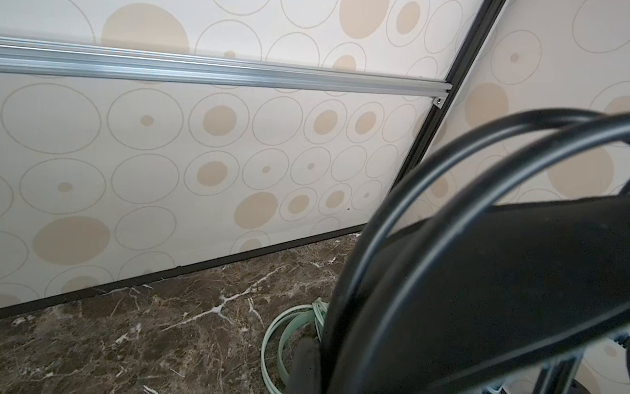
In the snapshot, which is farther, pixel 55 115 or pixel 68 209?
pixel 68 209

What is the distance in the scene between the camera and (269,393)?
59.1 cm

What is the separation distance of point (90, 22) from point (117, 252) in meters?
0.400

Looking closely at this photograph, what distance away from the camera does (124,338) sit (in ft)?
1.940

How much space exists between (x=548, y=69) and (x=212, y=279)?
0.792m

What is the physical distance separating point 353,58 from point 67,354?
67.1cm

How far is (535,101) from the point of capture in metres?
0.640

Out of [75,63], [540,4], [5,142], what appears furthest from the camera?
[540,4]

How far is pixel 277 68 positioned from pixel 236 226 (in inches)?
14.49

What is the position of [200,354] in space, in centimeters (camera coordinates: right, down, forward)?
(-20.0, 25.6, 60.6)

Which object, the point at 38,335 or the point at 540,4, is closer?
the point at 38,335

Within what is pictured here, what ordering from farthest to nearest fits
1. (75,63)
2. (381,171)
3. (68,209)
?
(381,171), (68,209), (75,63)

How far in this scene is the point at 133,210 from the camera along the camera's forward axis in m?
0.604

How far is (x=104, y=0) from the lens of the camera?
38.7cm

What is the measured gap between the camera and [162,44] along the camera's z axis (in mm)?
445

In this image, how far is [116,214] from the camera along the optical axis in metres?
0.593

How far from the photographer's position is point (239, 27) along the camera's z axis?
0.476 metres

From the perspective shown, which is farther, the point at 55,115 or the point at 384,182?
the point at 384,182

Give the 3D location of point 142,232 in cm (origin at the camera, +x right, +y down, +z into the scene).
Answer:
(-32.7, 6.1, 64.6)

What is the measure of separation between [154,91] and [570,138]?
529 millimetres

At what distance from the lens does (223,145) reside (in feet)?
1.982

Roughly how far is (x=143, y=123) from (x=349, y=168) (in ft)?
1.541

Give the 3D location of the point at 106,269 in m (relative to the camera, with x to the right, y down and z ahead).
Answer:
(-0.398, 0.126, 0.656)
